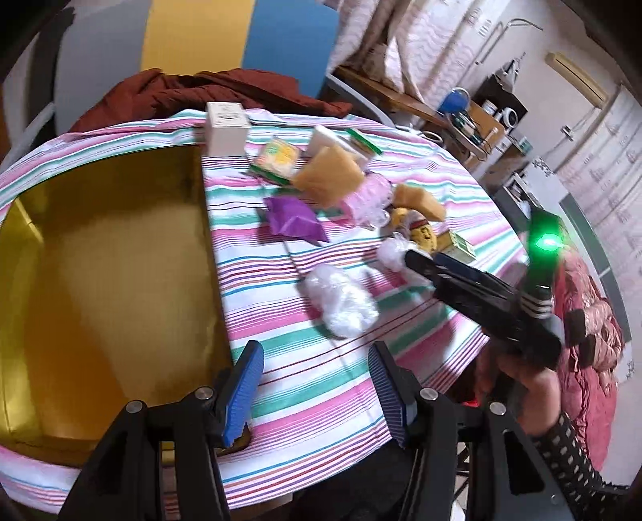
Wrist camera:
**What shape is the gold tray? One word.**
Rectangular

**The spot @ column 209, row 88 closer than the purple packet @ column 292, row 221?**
No.

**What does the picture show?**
A fisheye view of a table with a striped cloth, holding a gold tray and a cluster of small items such as sponges, boxes and packets, with black gripper jaws in front and a person's hand holding a black device with a green light at the right.

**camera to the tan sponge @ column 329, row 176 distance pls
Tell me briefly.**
It's 0.246 meters away.

